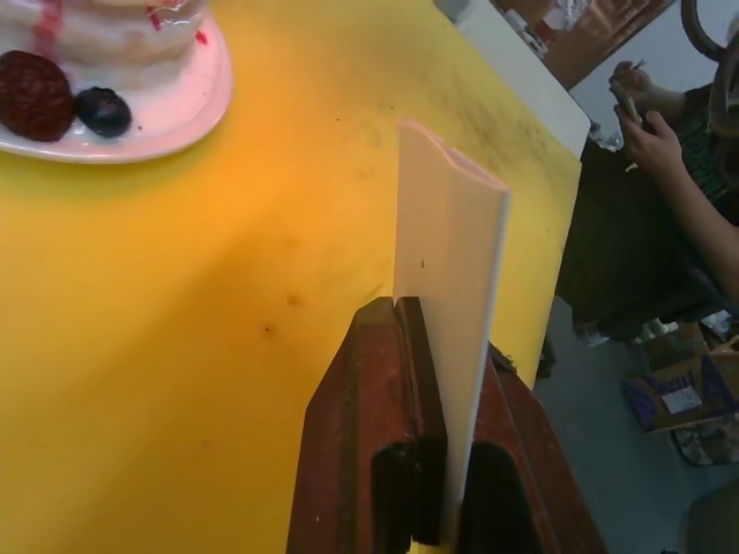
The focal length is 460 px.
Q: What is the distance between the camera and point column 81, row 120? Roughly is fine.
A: 12 cm
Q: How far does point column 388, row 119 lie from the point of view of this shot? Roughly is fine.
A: 25 cm
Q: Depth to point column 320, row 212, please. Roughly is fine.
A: 18 cm
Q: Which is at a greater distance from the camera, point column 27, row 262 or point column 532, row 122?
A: point column 532, row 122
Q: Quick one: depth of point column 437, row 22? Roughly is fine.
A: 37 cm
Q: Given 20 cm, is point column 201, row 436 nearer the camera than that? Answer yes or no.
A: yes
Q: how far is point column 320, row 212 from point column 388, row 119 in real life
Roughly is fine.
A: 10 cm
